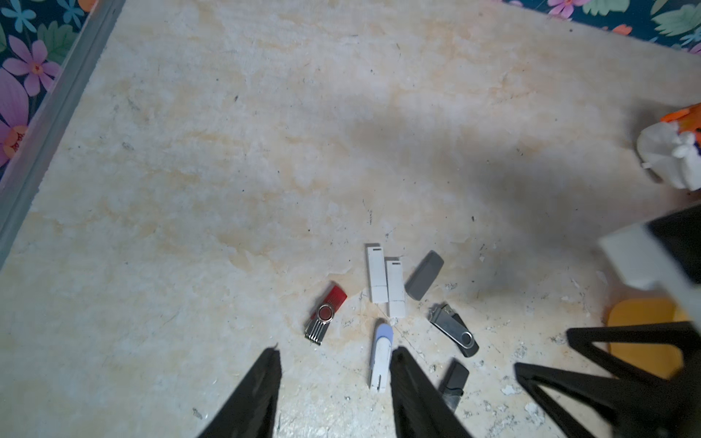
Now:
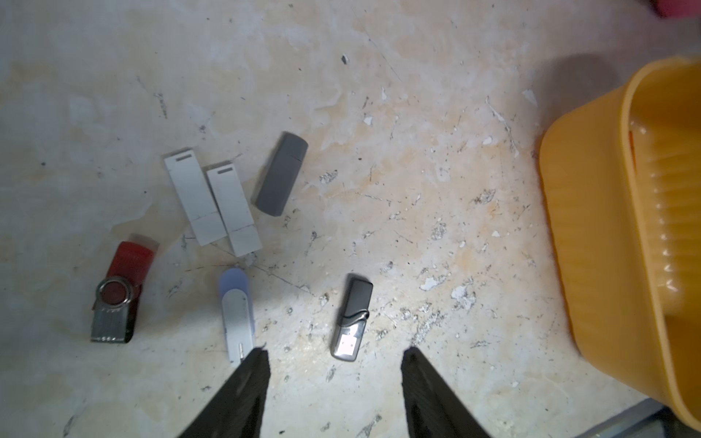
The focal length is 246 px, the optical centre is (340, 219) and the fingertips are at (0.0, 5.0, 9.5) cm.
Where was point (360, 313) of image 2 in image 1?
[458, 389]
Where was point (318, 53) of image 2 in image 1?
[459, 211]
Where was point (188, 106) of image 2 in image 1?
[383, 221]
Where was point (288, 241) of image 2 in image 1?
[418, 318]
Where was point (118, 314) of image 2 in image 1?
[323, 326]
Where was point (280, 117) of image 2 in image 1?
[429, 241]
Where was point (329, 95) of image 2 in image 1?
[460, 236]
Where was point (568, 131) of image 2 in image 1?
[633, 314]
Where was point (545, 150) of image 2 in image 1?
[613, 319]
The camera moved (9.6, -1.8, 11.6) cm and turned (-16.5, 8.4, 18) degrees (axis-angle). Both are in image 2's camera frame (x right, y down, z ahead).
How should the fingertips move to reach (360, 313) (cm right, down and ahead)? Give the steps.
In image 1: (458, 389)
Lens distortion: small
Corrected for the turn = (458, 389) rotated by (16.5, -8.4, -18) degrees = (434, 264)
Parallax in x = 434 - 360 = 74 px
Pixels from centre = 434 - 340 = 94 px
Depth = (focal length * move right - pixels from centre * move ahead) / parallax = (246 * 9.6 - 94 * 11.6) / 74 = (2361.6 - 1090.4) / 74 = 1271.2 / 74 = 17.2 cm
Right of the camera ~ 1.4 cm
Down from the camera ~ 6.2 cm
From the fingertips = (right, down, depth) - fingertips = (1.4, 6.2, 17.2) - (0.0, 5.0, 9.5) = (1.4, 1.2, 7.7) cm
Between the fingers? no
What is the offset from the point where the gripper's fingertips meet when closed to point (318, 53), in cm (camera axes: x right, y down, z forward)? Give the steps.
In image 1: (459, 211)
Lens distortion: small
Corrected for the turn = (459, 211) rotated by (16.5, -8.4, -18) degrees = (405, 109)
Parallax in x = 405 - 318 = 87 px
Pixels from centre = 405 - 340 = 65 px
Depth = (focal length * move right - pixels from centre * move ahead) / parallax = (246 * 9.6 - 65 * 11.6) / 87 = (2361.6 - 754) / 87 = 1607.6 / 87 = 18.5 cm
Right of the camera ~ -1.6 cm
Down from the camera ~ -11.7 cm
From the fingertips = (right, down, depth) - fingertips = (-1.6, -11.7, 18.5) - (0.0, 5.0, 9.5) = (-1.6, -16.7, 9.0) cm
Between the fingers? no
